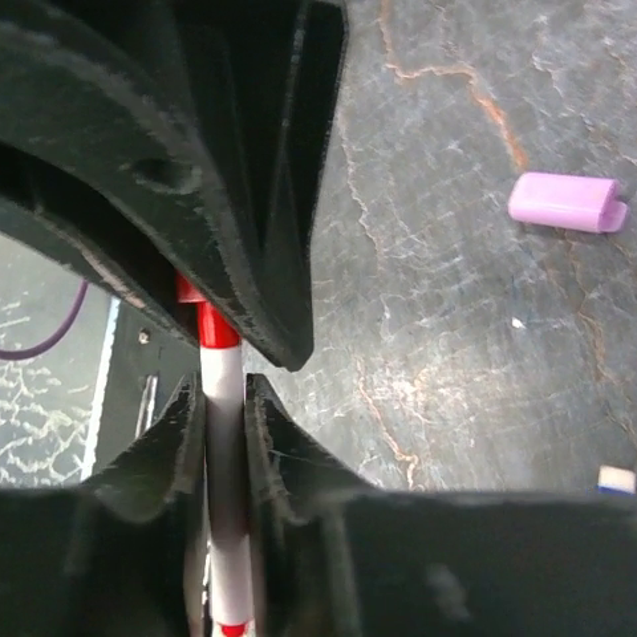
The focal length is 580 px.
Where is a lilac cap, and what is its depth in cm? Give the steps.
Location: (567, 202)
Edges: (566, 229), (570, 176)
Size in pixels = sqrt((570 - 566)^2 + (229 - 176)^2) = 53 px
Real size: about 2.3 cm
Depth = focal length * real size / size in pixels = 580 * 2.3 / 53 = 25.2 cm
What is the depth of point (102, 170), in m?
0.07
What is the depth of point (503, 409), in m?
0.26
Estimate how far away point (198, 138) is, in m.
0.07
